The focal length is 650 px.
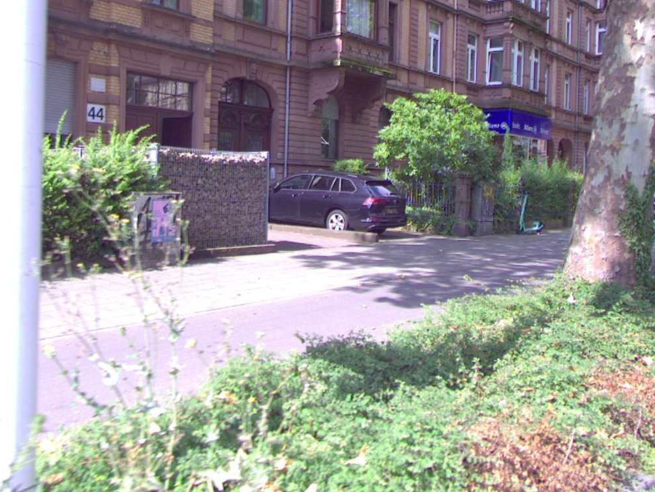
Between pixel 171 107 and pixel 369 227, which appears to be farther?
pixel 171 107

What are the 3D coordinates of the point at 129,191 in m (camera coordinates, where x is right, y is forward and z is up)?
(-2.78, 8.95, 0.73)

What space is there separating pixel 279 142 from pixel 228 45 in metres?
3.46

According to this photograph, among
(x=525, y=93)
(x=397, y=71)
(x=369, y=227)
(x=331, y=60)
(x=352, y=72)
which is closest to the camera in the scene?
(x=369, y=227)

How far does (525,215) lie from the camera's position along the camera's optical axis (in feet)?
59.7

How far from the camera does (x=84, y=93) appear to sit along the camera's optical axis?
1455 cm

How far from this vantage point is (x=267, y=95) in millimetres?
20112

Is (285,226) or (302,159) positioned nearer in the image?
(285,226)

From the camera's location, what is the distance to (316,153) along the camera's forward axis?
21107mm

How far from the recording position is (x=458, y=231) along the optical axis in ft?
55.2

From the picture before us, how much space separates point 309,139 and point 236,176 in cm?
1005

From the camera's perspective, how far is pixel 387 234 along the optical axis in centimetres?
1608

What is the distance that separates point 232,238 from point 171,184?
157 cm

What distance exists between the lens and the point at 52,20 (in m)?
2.17

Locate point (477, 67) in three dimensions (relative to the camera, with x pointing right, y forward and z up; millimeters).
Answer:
(6807, 29977, 7829)

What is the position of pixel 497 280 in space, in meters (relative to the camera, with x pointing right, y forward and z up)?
(2.33, 9.41, -0.45)

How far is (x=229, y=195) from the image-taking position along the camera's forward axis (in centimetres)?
1091

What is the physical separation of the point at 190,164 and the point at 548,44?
2707cm

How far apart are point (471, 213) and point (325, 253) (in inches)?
256

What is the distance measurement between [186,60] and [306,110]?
16.2ft

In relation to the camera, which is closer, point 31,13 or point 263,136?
point 31,13

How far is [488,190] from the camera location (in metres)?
17.0

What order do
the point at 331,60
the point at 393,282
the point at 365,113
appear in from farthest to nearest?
1. the point at 365,113
2. the point at 331,60
3. the point at 393,282
